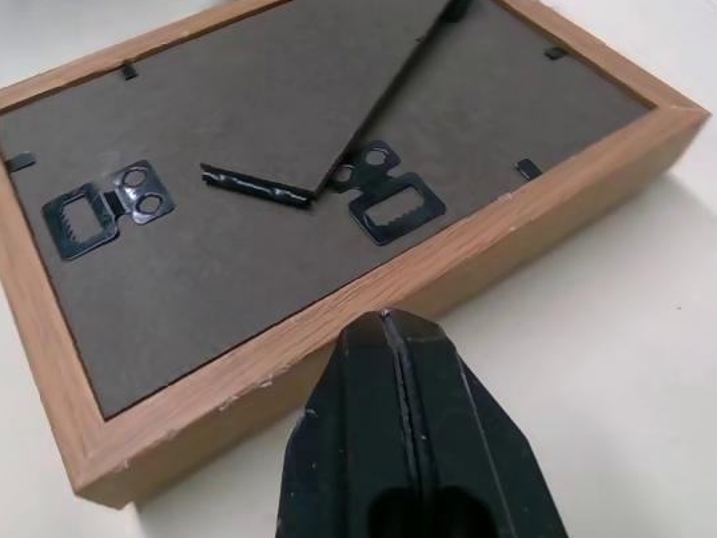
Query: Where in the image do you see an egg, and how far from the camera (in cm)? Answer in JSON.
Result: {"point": null, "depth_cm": null}
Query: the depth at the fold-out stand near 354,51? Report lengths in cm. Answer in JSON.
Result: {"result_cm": 17.5}
